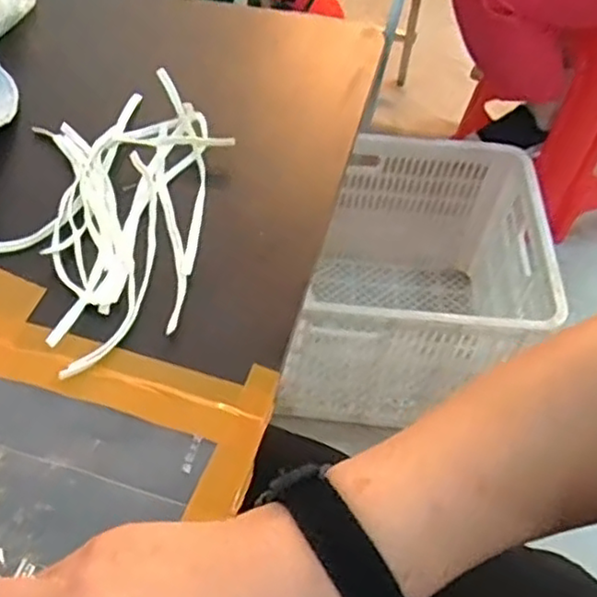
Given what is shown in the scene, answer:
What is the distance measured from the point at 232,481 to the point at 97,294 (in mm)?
151

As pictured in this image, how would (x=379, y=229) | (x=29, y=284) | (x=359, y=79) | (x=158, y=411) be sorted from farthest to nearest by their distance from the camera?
(x=379, y=229) → (x=359, y=79) → (x=29, y=284) → (x=158, y=411)

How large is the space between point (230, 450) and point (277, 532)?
0.108 meters

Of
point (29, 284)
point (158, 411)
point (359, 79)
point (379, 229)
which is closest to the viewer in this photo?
point (158, 411)

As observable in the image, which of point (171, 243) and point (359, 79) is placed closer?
point (171, 243)

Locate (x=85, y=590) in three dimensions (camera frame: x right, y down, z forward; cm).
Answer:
(-7.7, 10.6, 23.5)

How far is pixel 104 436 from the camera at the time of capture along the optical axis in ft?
1.187

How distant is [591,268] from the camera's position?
171.5 cm

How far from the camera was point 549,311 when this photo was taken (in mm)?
1084

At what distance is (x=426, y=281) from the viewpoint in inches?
58.83

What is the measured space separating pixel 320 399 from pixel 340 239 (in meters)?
0.410

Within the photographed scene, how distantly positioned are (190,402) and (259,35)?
438mm

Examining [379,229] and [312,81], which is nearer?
[312,81]

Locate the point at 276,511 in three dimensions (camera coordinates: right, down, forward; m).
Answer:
(-0.009, 0.086, 0.272)

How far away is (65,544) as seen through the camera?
31.7 centimetres

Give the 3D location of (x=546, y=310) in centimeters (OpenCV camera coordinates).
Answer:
(36.5, 2.1, 108.9)

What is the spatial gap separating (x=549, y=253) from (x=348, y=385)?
1.262 ft

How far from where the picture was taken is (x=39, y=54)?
27.13 inches

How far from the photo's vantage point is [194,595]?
0.238m

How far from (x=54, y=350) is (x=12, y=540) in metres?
0.117

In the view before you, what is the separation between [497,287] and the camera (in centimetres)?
135.8

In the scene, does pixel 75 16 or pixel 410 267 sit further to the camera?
pixel 410 267

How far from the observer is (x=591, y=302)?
67.68 inches
